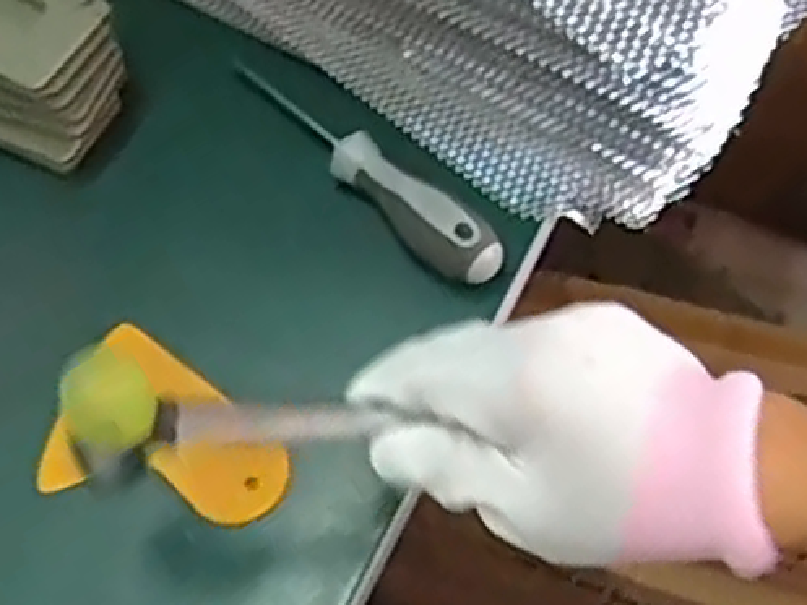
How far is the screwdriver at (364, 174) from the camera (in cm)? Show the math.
Edges: (235, 71), (502, 266)
Physical span parallel to the image plane ≈ 14.0 cm
Span in pixels = √((502 - 235)² + (266 - 71)²) = 331 px
Focal length ≈ 1140 px
Distance = focal length × physical span / span in pixels = 1140 × 14.0 / 331 = 48.2 cm
